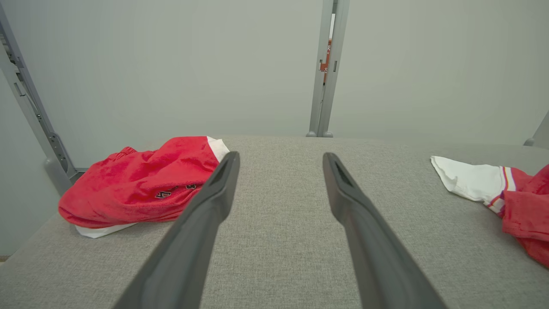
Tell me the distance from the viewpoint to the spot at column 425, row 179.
The spot at column 425, row 179 sits about 0.329 meters away.
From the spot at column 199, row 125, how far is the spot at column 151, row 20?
That's roughly 0.354 meters.
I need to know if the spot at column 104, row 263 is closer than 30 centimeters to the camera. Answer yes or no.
Yes
